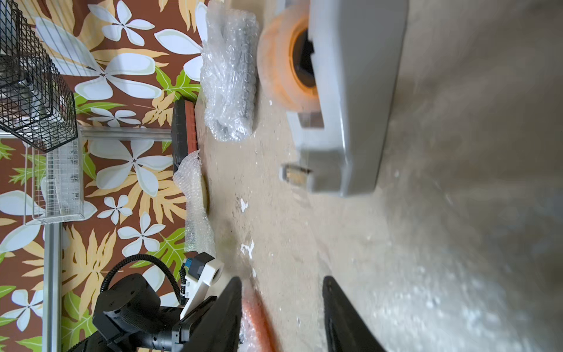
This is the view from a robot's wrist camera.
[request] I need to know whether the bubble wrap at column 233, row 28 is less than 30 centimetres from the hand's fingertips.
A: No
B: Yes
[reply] B: Yes
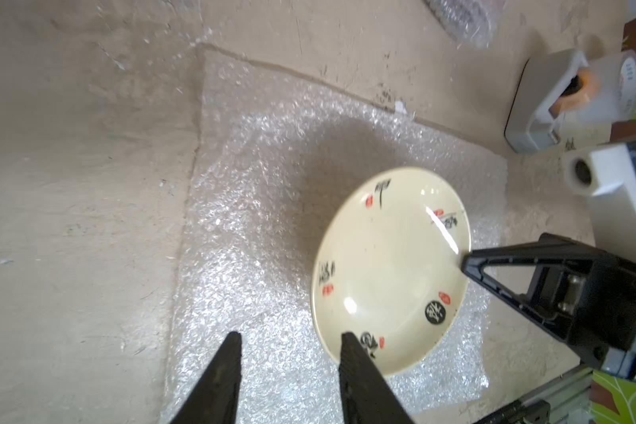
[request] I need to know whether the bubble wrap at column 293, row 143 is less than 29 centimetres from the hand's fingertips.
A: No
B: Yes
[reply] B: Yes
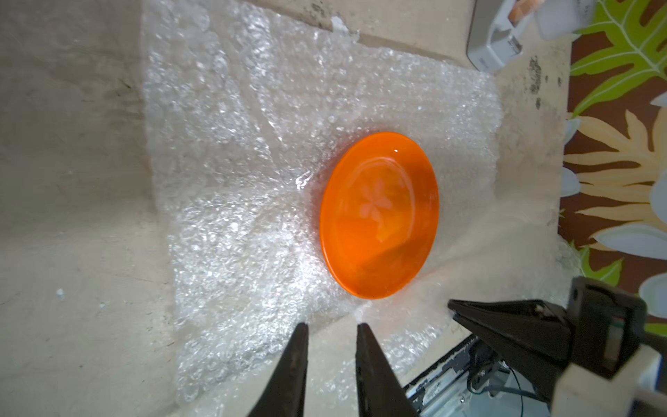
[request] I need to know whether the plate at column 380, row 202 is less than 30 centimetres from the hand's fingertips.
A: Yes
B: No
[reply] A: Yes
